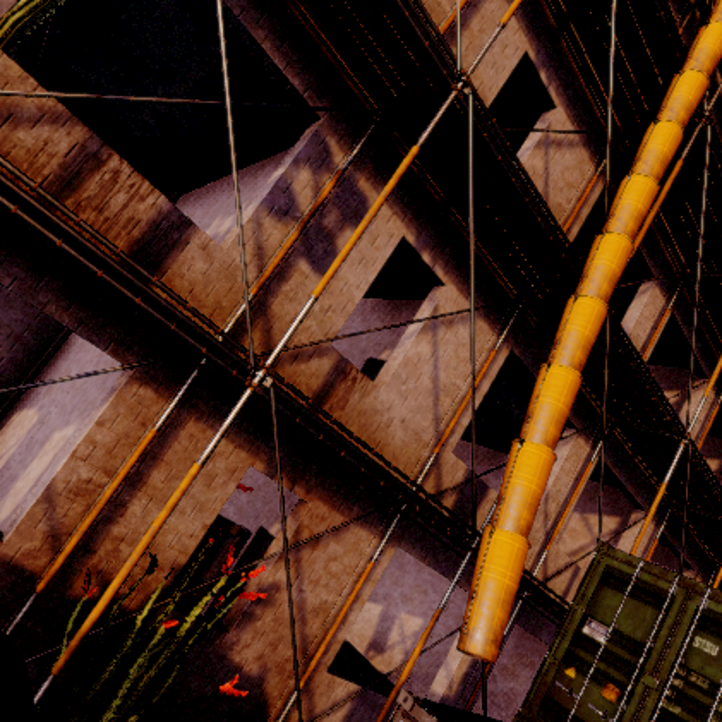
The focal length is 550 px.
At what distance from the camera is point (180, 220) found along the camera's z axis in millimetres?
6359

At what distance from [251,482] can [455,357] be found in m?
5.31

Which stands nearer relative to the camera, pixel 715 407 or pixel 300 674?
pixel 300 674

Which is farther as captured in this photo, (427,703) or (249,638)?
(249,638)

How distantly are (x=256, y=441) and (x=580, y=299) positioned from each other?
4.42 m

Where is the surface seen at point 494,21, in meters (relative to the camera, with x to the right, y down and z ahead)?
(2.08, -5.28, 8.81)

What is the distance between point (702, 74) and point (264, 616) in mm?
9686

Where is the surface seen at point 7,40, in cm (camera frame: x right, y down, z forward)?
(-339, -306, 533)

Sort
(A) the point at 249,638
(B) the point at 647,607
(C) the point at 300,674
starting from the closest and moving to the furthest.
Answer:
(B) the point at 647,607, (A) the point at 249,638, (C) the point at 300,674

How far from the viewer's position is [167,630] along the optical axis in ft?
22.2

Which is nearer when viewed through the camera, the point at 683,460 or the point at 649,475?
the point at 683,460

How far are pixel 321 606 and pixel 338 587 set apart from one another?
14.6 inches

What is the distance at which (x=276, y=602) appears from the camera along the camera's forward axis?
7.66 meters

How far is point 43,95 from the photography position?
17.4 feet

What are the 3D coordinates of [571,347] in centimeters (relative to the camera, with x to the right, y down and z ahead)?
(241, -14, 632)

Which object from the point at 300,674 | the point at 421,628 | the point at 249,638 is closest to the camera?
the point at 249,638

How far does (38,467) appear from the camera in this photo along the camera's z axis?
7.95 m

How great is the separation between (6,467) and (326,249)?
22.4 feet

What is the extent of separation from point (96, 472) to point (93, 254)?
8.70 ft

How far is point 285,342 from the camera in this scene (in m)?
5.33

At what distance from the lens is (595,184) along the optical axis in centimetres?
1079

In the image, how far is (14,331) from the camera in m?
12.3

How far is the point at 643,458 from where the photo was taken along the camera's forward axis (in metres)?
12.4
